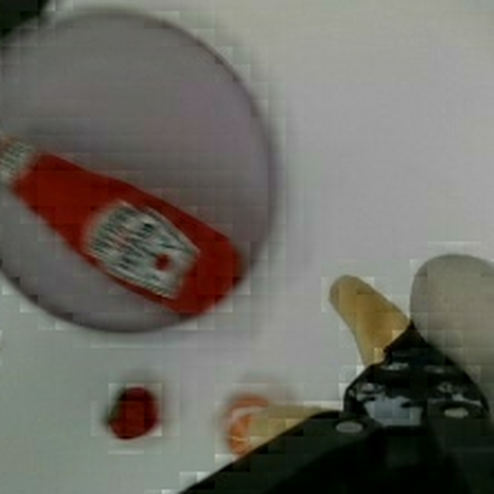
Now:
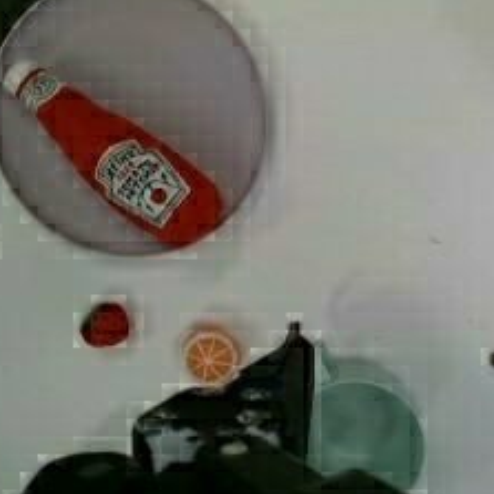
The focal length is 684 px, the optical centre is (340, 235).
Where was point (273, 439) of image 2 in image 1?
on the gripper
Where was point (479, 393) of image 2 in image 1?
out of view
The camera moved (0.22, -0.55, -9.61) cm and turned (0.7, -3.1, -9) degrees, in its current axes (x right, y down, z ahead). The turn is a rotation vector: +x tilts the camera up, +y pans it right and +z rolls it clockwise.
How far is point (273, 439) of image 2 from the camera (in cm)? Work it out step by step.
Same point in image 1: it moves with the camera, so can't triangulate
Estimated depth: about 10.9 cm
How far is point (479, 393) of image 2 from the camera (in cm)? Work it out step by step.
Same point in image 1: out of view, so can't triangulate
Estimated depth: about 63.5 cm
